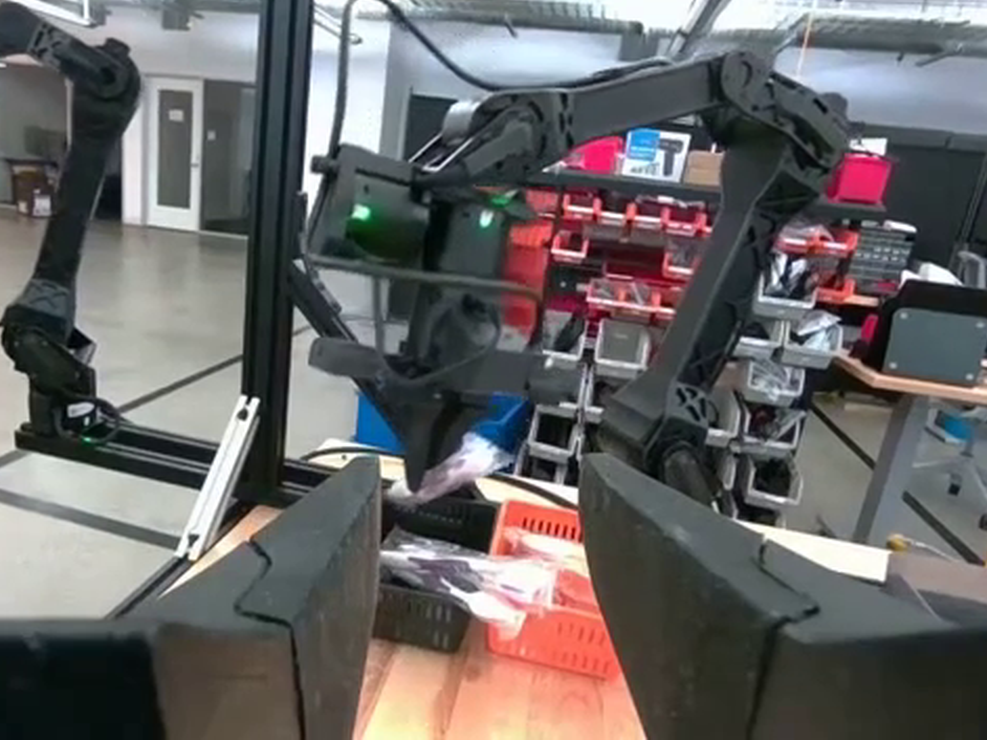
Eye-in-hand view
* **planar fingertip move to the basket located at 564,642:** Right: 0.09 m, then down: 0.28 m.
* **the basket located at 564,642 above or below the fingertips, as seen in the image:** Below.
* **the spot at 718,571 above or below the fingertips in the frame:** Below.
